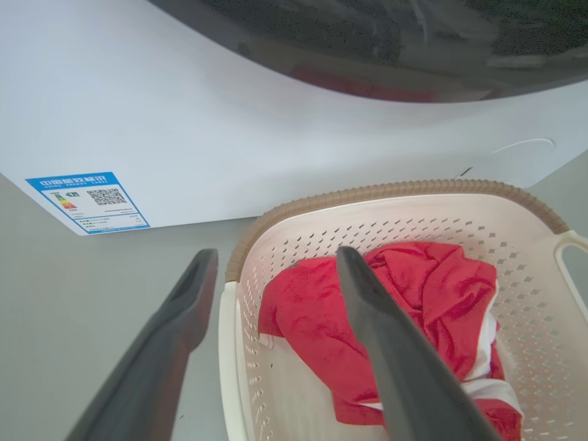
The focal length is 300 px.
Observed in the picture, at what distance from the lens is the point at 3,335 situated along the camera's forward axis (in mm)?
333

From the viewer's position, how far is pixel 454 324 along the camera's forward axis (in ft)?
0.919

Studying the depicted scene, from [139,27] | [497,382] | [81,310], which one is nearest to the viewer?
[139,27]

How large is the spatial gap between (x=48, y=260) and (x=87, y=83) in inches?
11.73

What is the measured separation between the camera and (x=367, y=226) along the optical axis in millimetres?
311

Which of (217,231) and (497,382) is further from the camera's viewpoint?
(217,231)

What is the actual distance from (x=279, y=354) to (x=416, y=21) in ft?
1.000

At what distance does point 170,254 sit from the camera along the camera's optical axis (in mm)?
388

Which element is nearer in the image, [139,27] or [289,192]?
[139,27]

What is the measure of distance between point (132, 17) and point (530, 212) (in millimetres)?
355

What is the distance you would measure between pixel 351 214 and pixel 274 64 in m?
0.163

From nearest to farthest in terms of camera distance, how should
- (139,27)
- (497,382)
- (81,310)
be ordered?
(139,27) < (497,382) < (81,310)

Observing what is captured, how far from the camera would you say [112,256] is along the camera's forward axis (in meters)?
0.381

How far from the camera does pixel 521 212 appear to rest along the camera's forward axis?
0.292 m

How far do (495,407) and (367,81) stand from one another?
262 mm

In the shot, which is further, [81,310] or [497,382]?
[81,310]

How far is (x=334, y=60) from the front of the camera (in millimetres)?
171

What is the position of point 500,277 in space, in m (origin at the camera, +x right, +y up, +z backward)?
(0.217, -0.060, -0.320)

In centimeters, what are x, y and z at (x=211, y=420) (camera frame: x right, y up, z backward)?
(-8.7, -21.1, -31.2)

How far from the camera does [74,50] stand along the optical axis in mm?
167

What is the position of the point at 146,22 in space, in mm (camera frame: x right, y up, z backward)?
(-82, 110, -156)

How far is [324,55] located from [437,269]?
0.244m

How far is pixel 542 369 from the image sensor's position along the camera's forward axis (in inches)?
11.03
